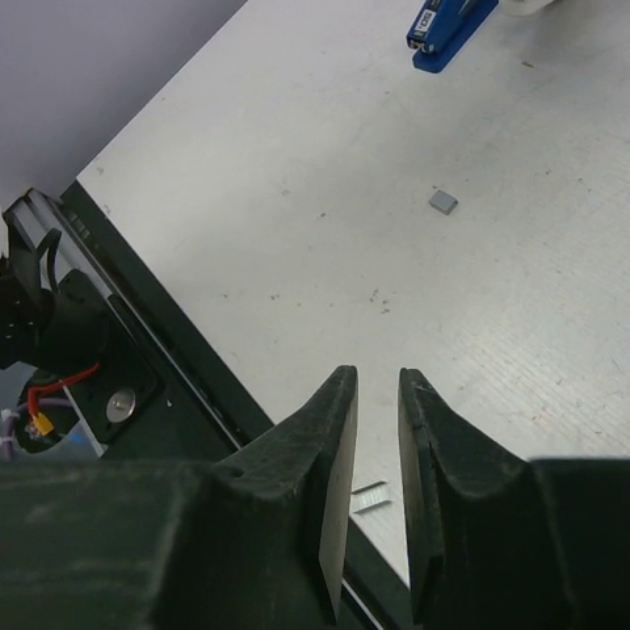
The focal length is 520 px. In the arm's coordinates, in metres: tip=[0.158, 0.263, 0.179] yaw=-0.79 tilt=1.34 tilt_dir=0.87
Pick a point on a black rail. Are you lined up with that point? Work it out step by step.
Black rail: pixel (167, 355)
Going straight down, the gripper lands at: (500, 473)
Error right in the picture: about -0.272 m
Error up in the picture: about 0.113 m
Picture right, in the arm's axes = (cos(yaw), sin(yaw)) = (cos(-0.79), sin(-0.79)) = (0.704, -0.710)
Picture up, in the arm's axes = (-sin(yaw), cos(yaw)) = (0.710, 0.704)
Move = error right * picture right + error up * picture up = -0.272 * (0.704, -0.710) + 0.113 * (0.710, 0.704) = (-0.111, 0.273) m
New position = tip + move = (0.158, 0.263) + (-0.111, 0.273) = (0.047, 0.536) m
Distance to move = sqrt((-0.111)^2 + 0.273^2) = 0.295 m
Lined up (within 0.02 m)? 0.295 >= 0.02, so no
